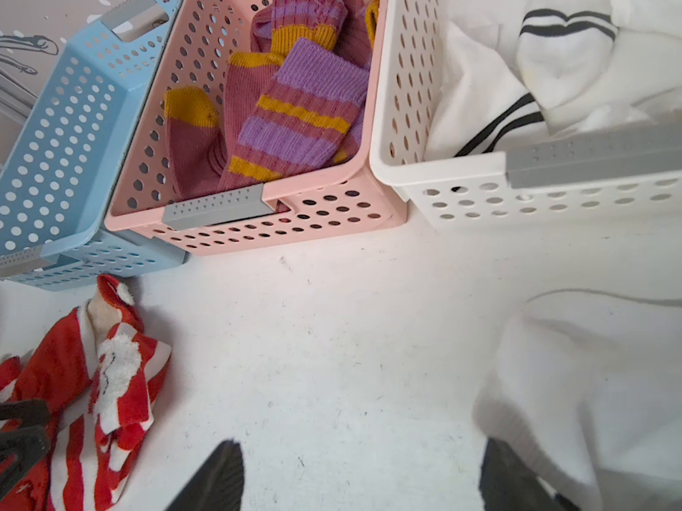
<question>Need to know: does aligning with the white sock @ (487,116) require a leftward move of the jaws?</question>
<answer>no</answer>
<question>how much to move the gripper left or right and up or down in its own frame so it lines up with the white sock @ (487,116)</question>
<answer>right: 3.2 in and up: 1.2 in</answer>
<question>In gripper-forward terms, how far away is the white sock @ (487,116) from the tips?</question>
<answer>around 7.9 in</answer>
